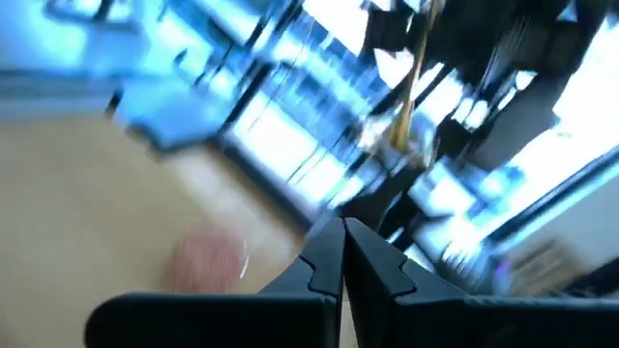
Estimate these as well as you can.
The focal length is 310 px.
1. Which one's nearer, the point at x=308, y=277 or the point at x=594, y=147? Use a full sentence.
Between the point at x=308, y=277 and the point at x=594, y=147, the lens is nearest to the point at x=308, y=277.
2. For this image, is the camera closer to the point at x=188, y=178 or not, when compared with the point at x=176, y=34? Answer yes or no.
yes
3. From where the camera is, is the point at x=600, y=79 the more distant one compared to the point at x=223, y=257? Answer yes or no.
yes
4. Need depth of the point at x=105, y=281 from the camera. Use a full sentence.
The picture puts the point at x=105, y=281 at a depth of 23.4 cm.
5. I need the actual distance from the point at x=176, y=34 to the point at x=188, y=178, not the on-screen one. Use a full sentence.
The direct distance between the point at x=176, y=34 and the point at x=188, y=178 works out to 317.4 cm.
